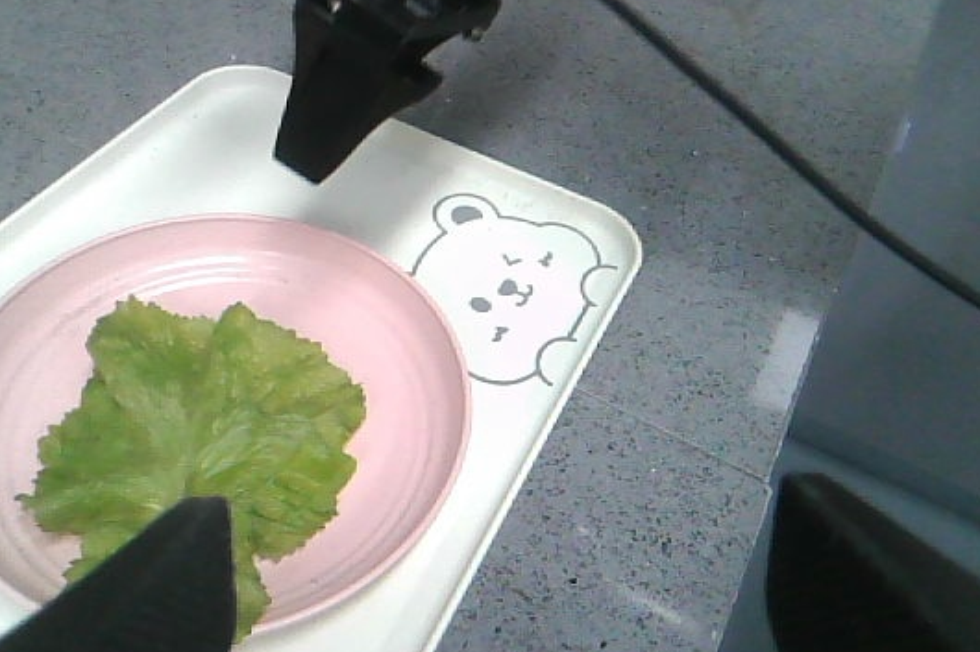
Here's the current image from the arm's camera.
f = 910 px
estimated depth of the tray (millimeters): 460
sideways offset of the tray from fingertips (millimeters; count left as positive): -22
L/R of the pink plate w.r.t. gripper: left
